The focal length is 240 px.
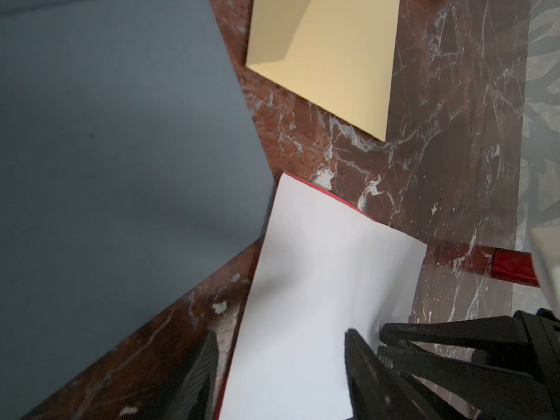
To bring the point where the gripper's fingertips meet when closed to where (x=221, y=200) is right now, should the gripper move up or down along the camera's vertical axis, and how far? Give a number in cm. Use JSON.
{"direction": "up", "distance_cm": 5.3}

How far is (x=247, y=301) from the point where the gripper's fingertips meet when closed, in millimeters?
22

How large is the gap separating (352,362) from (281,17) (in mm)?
137

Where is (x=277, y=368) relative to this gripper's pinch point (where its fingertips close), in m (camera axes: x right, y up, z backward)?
(-0.002, -0.026, -0.025)

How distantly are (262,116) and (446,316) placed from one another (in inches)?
11.47

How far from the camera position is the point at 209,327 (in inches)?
3.86

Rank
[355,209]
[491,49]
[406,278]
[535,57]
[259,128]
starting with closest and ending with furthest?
[259,128] < [355,209] < [406,278] < [491,49] < [535,57]

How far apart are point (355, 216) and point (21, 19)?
0.154 metres

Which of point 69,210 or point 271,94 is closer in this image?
point 69,210

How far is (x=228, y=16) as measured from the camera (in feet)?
0.309

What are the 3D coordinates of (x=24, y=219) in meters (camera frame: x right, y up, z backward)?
(-0.069, -0.002, -0.064)

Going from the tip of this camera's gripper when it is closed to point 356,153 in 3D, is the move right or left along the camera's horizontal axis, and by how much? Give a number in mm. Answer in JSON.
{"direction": "right", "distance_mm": 48}

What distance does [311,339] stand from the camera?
5.27 inches

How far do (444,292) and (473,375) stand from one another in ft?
0.489

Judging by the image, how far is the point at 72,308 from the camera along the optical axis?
0.071m

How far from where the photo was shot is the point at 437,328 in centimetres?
15.8

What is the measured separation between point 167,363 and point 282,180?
8.4cm

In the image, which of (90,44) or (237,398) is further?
(237,398)

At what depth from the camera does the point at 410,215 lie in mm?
197

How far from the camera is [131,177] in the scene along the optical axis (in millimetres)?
77

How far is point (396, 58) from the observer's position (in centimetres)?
17.1

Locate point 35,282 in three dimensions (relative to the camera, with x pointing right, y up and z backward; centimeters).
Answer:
(-6.8, -1.9, -6.6)

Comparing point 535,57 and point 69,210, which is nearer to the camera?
point 69,210

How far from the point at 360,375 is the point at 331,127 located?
0.111m

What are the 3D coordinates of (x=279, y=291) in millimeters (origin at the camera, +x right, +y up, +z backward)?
(0, -38, -118)

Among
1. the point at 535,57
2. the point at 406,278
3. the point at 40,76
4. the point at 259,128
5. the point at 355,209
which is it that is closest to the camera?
the point at 40,76

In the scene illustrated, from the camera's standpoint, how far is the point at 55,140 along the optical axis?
0.066 metres
